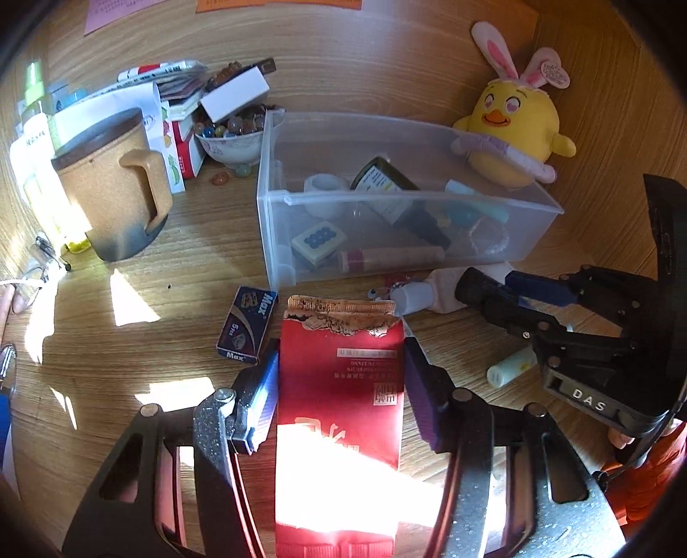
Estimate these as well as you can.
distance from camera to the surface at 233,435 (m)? Its depth is about 0.063 m.
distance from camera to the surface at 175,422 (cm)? The depth is 6.6 cm.
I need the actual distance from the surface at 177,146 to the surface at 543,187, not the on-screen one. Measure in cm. Somewhere around 53.0 cm.
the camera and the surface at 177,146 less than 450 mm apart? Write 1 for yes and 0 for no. 1
